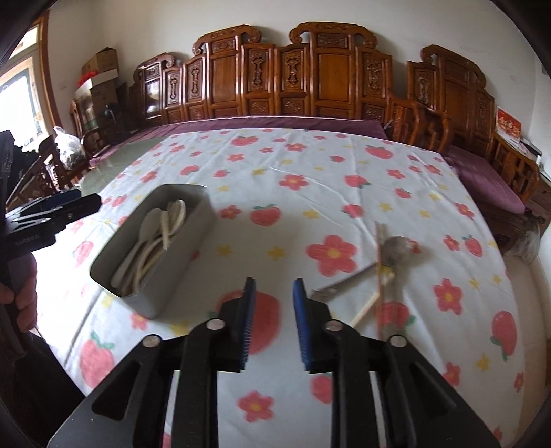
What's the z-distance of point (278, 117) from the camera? Roughly 43.6 in.
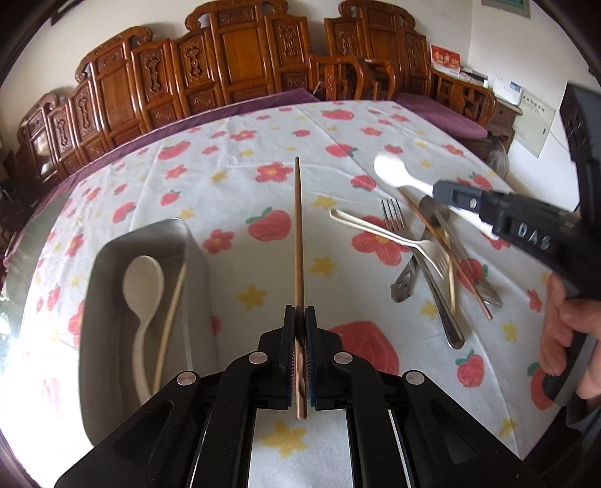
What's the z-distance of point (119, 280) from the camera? Roughly 7.9 in.
